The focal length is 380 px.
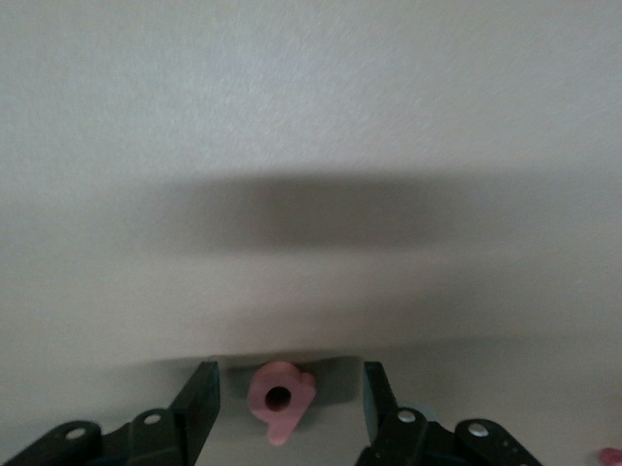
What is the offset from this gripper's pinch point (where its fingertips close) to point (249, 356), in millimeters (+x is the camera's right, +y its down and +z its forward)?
(-17, -12, -5)

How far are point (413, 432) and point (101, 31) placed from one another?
165 mm

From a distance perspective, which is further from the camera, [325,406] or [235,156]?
[325,406]

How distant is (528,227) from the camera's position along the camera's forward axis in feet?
0.487

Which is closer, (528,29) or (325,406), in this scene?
(528,29)

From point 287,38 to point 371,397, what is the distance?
128 millimetres

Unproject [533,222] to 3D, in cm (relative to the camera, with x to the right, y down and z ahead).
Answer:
(8.7, -0.6, 14.8)

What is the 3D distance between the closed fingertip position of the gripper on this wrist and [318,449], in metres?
0.036

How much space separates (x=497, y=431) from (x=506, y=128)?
0.340 ft

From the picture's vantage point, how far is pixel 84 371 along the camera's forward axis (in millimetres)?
159

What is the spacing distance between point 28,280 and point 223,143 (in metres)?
0.097

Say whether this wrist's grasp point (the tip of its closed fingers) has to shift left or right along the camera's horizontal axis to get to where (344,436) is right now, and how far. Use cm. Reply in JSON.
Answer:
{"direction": "right", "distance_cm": 2.4}

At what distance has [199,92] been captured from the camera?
0.136m

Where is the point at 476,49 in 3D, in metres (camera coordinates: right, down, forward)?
(0.058, -0.067, 0.134)

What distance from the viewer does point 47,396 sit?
16.1cm

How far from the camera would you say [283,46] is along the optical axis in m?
0.133

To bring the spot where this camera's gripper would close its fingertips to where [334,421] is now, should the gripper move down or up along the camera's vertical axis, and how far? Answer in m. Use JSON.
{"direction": "down", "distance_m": 0.020}

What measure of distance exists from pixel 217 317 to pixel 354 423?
77 mm

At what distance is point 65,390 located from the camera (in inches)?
6.34

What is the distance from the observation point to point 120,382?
0.161 m

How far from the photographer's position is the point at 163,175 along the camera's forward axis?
14.2cm

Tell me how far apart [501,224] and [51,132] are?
6.87 inches

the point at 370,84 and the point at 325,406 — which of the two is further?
the point at 325,406

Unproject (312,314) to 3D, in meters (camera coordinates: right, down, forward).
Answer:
(-0.001, 0.032, 0.155)

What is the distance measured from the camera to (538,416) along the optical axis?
167mm
